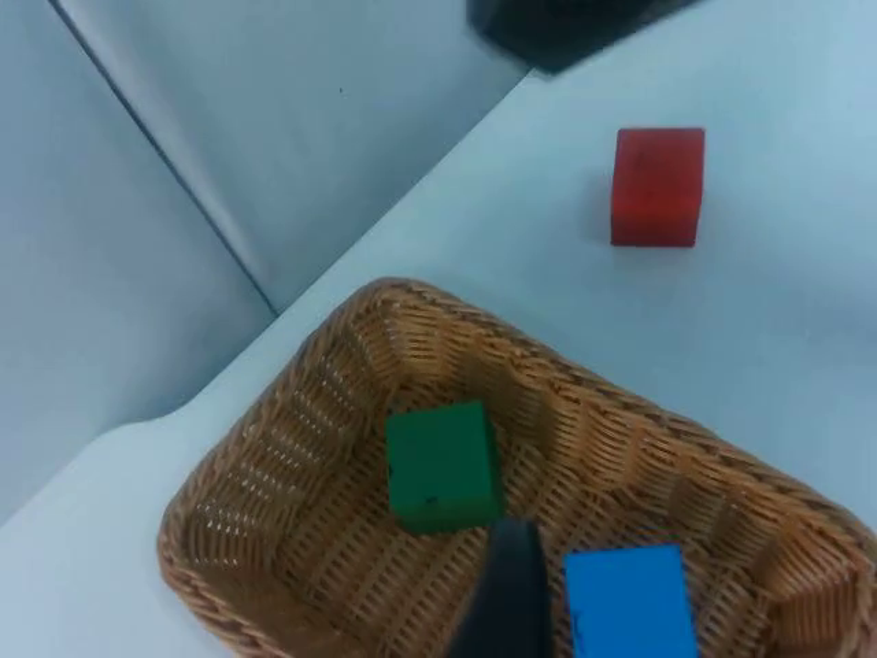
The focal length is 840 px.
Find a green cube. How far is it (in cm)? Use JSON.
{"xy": [441, 466], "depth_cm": 39.9}
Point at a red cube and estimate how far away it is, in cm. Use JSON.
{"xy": [659, 187], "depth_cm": 46.7}
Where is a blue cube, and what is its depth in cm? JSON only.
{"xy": [628, 601], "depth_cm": 35.3}
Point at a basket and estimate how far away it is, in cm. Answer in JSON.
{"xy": [274, 466], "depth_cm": 44.2}
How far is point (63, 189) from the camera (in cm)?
40.9
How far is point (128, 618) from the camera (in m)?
0.457
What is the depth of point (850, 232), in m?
0.486
